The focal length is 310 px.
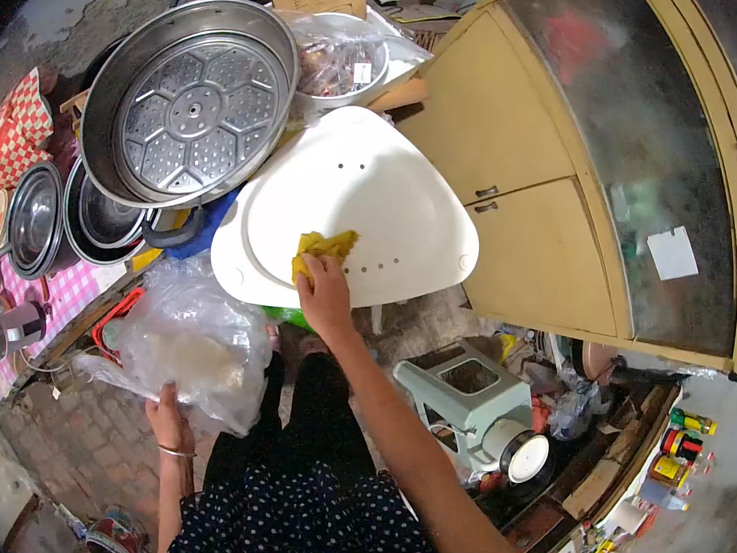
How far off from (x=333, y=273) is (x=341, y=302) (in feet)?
0.15

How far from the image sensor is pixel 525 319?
39.16 inches

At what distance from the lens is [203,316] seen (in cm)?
51.5

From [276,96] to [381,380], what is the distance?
44.8 centimetres

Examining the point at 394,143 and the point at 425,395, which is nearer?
the point at 394,143

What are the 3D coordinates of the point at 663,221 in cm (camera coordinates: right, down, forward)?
(56.1, -12.0, 38.6)

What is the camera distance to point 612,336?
0.60m

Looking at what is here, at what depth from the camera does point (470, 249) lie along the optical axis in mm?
566

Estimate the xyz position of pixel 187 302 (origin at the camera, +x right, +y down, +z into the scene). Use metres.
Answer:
(-0.340, 0.043, 0.510)

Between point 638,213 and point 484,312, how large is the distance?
2.717ft

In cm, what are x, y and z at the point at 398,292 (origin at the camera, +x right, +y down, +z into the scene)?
(5.5, 2.8, 56.7)

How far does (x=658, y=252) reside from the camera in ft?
1.35

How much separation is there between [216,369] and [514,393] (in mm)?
894

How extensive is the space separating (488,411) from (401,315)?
1.661 ft

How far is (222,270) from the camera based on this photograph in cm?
45.2

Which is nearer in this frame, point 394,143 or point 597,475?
point 394,143

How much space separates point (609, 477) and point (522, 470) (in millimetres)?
395

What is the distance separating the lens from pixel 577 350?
0.96 m

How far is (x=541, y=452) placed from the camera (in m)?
0.75

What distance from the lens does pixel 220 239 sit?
1.471 feet
